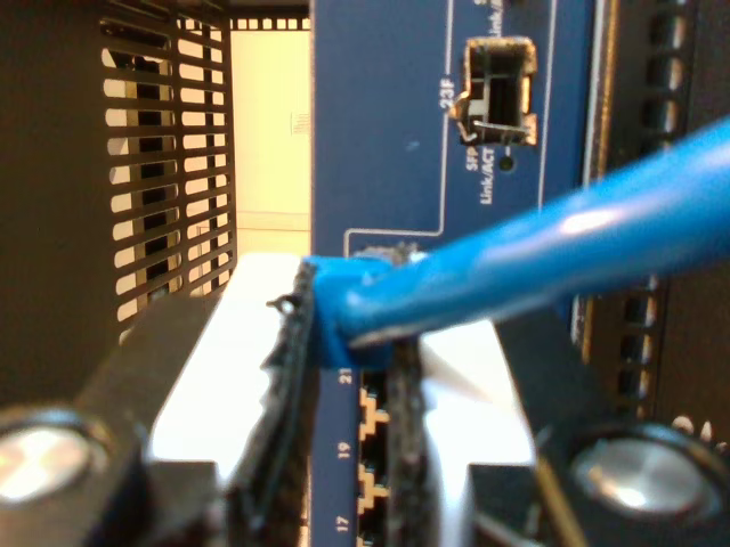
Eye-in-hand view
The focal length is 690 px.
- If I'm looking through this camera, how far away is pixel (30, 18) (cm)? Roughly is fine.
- I'd estimate 31 cm.
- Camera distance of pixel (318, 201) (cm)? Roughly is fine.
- Close to 12 cm.
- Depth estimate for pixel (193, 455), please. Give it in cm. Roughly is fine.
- Its depth is about 7 cm.
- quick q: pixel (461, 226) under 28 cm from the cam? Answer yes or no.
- yes
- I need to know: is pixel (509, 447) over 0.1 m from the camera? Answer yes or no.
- no
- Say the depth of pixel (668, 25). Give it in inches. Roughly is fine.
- Roughly 4 in.
